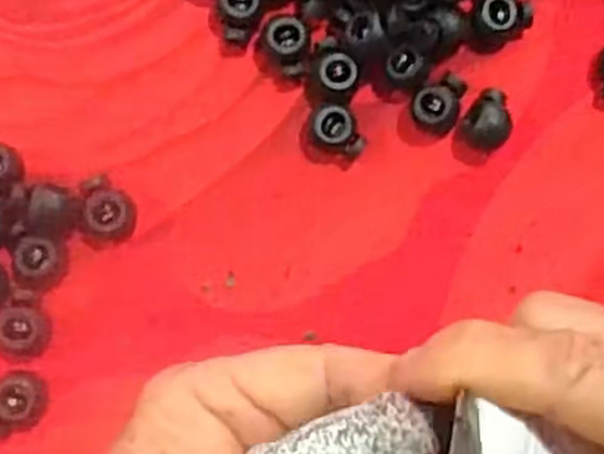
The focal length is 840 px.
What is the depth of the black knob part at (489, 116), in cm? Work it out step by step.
Opposite edges: (488, 88), (488, 153)
True size ≈ 2.0 cm
Size in pixels = 153 − 88 = 65 px
Distance = focal length × true size ÷ size in pixels = 840 × 2.0 ÷ 65 = 25.8 cm
